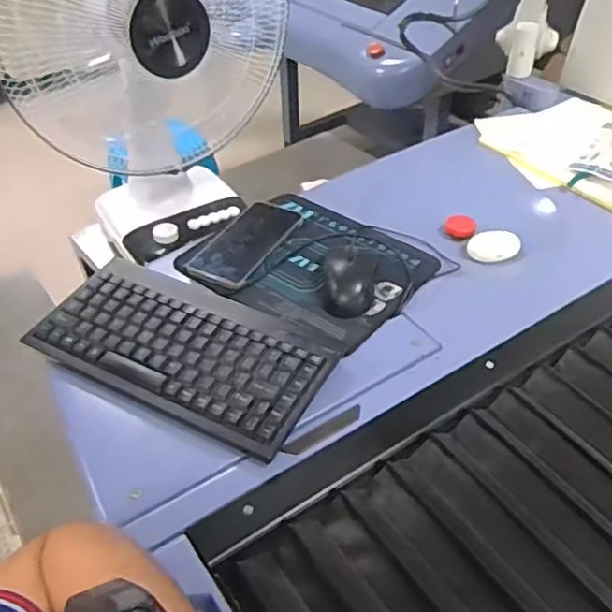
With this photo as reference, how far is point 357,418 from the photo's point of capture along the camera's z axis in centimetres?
56.6

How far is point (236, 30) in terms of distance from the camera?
105.9cm

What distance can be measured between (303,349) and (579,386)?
0.275 meters

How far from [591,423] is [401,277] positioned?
0.242m

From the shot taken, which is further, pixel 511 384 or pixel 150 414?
pixel 511 384

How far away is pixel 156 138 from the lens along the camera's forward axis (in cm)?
119.3

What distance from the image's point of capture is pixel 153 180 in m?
1.240

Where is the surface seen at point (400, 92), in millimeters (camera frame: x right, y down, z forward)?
(247, -557, 1624)

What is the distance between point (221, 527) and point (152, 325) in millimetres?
225

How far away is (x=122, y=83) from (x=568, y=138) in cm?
73.4

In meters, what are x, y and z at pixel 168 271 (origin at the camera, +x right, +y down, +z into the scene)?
(-0.160, -0.040, 0.723)

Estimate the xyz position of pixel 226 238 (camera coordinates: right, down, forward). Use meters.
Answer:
(-0.096, -0.082, 0.755)

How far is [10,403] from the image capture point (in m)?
0.904

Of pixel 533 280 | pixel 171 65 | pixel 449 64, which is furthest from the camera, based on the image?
pixel 449 64

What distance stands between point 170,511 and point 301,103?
232.7cm

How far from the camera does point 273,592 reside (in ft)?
1.504

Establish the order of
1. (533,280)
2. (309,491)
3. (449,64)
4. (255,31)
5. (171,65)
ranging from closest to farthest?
(309,491)
(533,280)
(171,65)
(255,31)
(449,64)

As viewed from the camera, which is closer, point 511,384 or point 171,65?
point 511,384

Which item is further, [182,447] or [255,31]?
[255,31]

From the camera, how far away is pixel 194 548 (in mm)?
473

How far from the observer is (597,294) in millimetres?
696

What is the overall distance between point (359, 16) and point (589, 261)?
47.26 inches

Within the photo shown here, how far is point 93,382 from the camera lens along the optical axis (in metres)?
0.579
